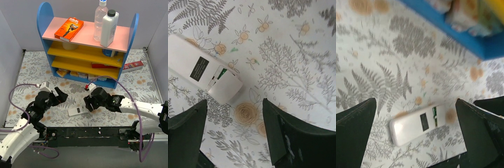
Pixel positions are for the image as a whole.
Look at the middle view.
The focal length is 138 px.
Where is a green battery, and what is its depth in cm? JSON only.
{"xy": [222, 72], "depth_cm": 21.2}
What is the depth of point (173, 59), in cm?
22.0
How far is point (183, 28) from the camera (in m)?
0.233
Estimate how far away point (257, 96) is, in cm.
22.6
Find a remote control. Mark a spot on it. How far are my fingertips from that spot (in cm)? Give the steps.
Where the fingertips would meet: at (234, 103), depth ≈ 14.9 cm
Remote control: at (199, 71), depth ≈ 21.7 cm
Forward = object depth - fingertip depth = 21.7 - 14.9 = 6.8 cm
Right of the fingertips ≈ -5.6 cm
Down from the fingertips ≈ -4.1 cm
Distance = √(forward² + right² + down²) = √(6.8² + (-5.6)² + (-4.1)²) = 9.7 cm
